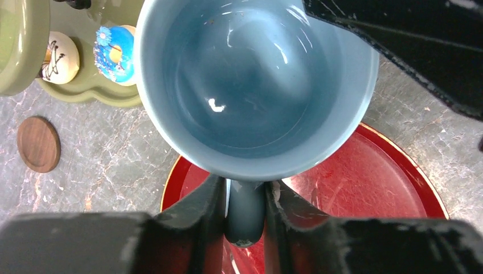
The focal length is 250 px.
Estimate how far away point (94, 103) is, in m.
0.344
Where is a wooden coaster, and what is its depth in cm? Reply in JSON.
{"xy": [37, 137], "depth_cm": 38.1}
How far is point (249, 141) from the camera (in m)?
0.130
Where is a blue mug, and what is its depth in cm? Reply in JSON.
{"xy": [257, 82], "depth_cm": 13.3}
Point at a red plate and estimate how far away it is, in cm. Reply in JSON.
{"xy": [369, 182], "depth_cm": 24.2}
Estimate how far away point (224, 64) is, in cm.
13.1
